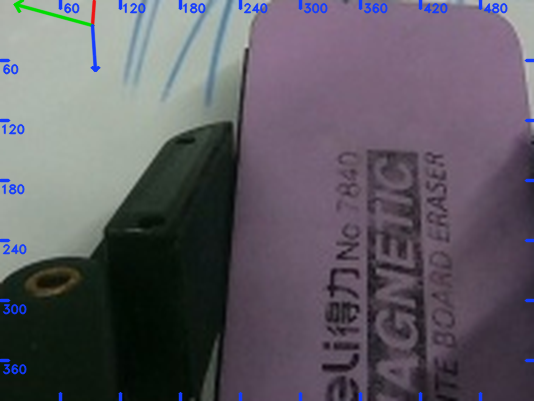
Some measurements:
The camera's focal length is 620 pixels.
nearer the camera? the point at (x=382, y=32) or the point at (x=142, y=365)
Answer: point at (x=142, y=365)
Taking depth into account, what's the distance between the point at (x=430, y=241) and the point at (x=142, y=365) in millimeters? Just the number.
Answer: 40
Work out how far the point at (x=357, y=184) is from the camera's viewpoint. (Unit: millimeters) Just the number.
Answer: 88
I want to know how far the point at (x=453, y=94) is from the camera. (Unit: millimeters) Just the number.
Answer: 92
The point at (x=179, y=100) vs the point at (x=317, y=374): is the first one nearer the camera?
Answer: No.
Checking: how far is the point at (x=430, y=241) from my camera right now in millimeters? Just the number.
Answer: 84
